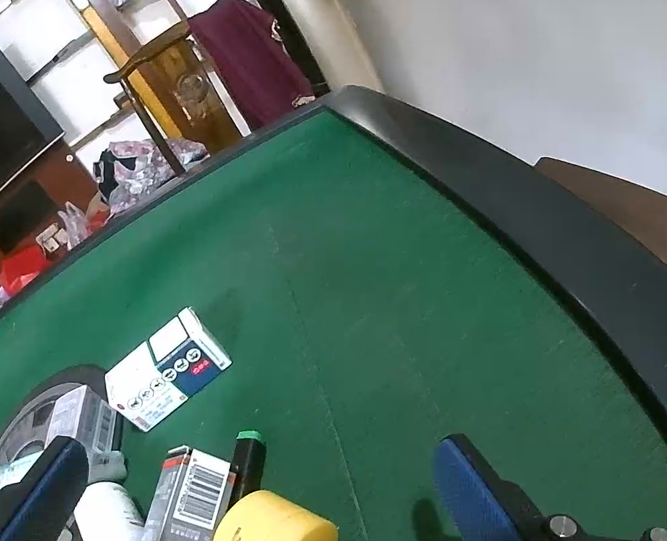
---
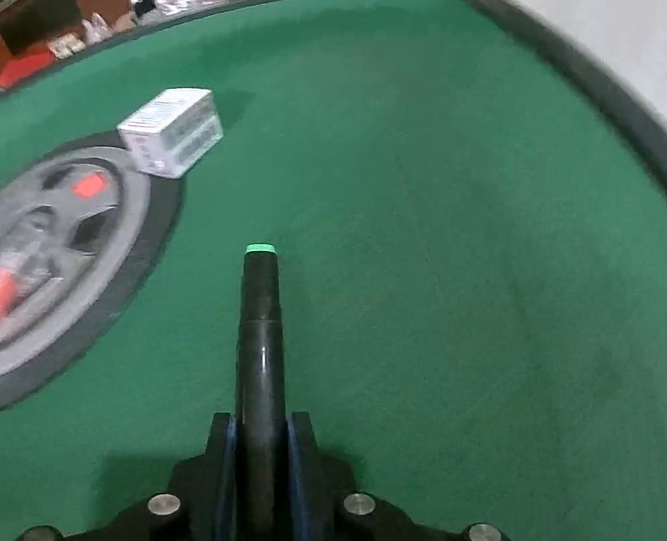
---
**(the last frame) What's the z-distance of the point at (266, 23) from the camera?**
It's about 39.2 cm away.

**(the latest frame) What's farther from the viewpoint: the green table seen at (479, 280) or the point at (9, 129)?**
That's the point at (9, 129).

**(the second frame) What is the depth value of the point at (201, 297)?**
That's 17.3 cm.

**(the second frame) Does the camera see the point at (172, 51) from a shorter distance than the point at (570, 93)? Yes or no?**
No

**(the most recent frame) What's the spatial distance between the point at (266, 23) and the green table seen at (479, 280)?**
Looks like 37.8 cm.

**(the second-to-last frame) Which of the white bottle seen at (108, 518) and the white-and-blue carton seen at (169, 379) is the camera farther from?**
The more distant is the white-and-blue carton.

